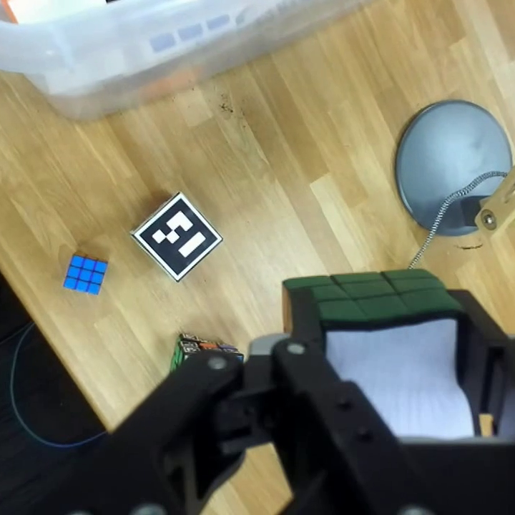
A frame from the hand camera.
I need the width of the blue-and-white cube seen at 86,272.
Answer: ~3.0 centimetres
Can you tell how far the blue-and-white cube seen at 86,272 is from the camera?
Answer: ~45.3 centimetres
